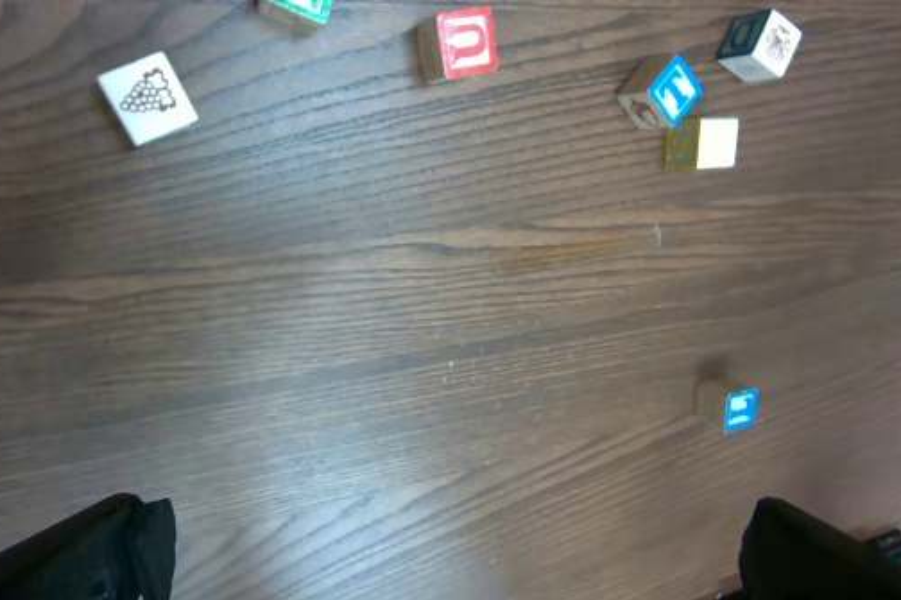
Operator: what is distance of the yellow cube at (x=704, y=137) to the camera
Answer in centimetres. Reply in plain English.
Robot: Roughly 35.7 cm from the viewpoint.
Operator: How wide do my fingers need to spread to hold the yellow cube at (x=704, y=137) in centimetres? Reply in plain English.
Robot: About 3.0 cm.
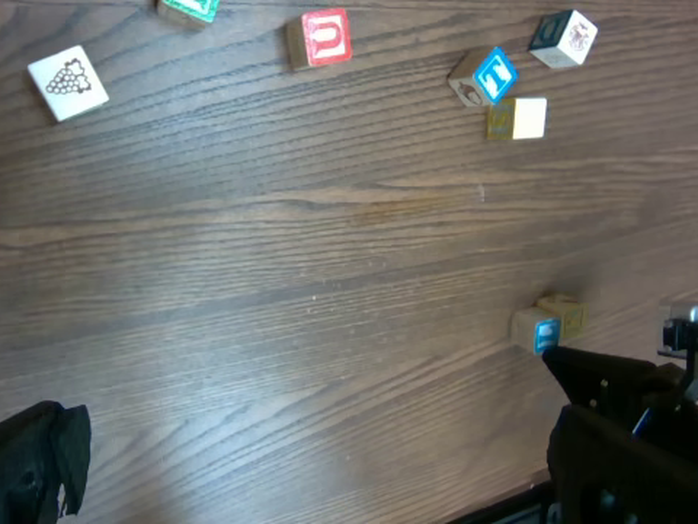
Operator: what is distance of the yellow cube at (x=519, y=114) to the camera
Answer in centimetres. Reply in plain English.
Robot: Roughly 35.8 cm from the viewpoint.
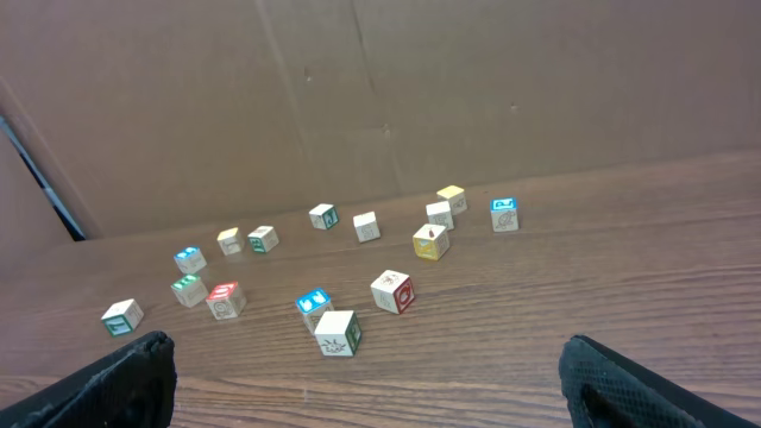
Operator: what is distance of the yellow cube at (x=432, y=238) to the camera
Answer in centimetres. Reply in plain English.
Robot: Roughly 44.7 cm from the viewpoint.
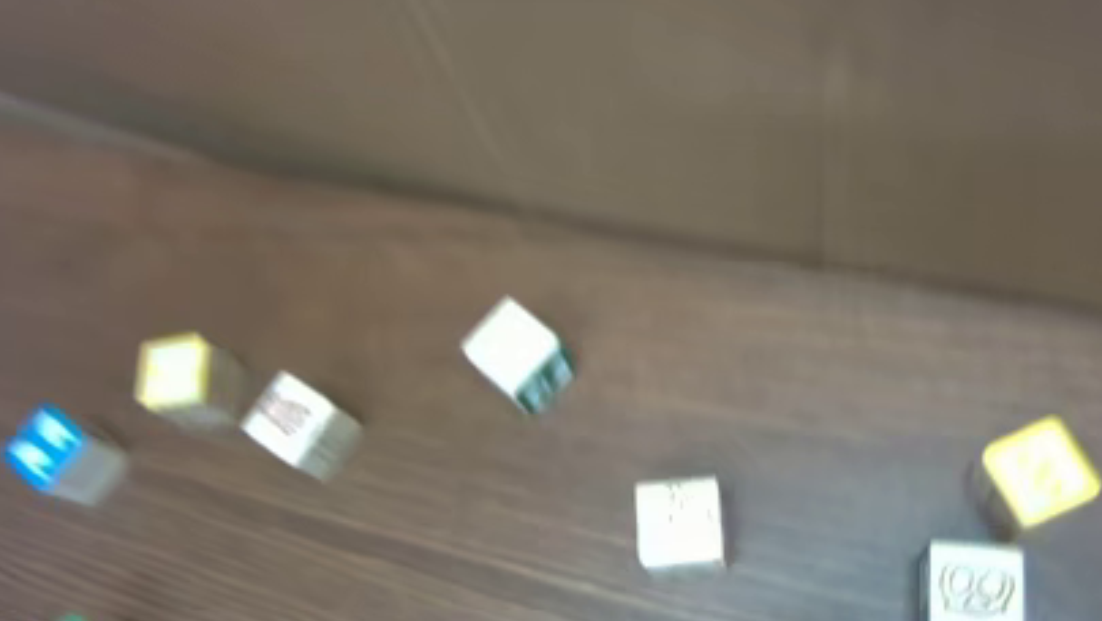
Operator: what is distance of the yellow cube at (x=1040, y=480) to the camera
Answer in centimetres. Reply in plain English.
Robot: Roughly 30.0 cm from the viewpoint.
